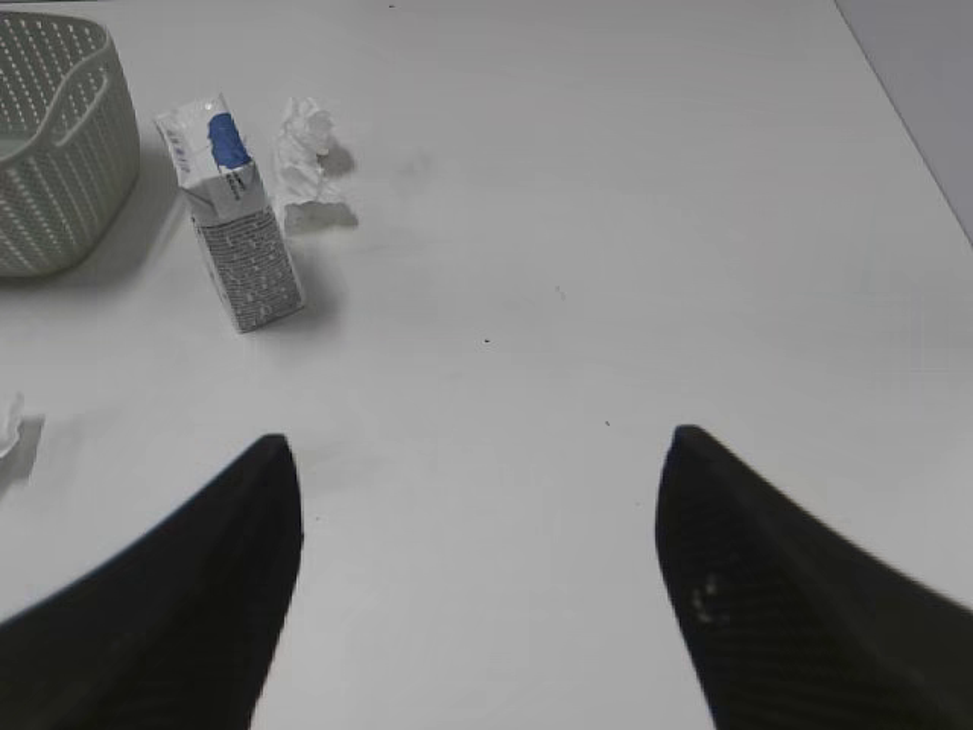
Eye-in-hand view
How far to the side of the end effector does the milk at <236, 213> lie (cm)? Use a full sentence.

The arm's lateral step to align the jaws with the milk at <236, 213> is 10.9 centimetres left.

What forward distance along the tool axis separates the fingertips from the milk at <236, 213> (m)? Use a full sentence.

Looking down the gripper's axis, the fingertips are behind the milk at <236, 213> by 0.243 metres.

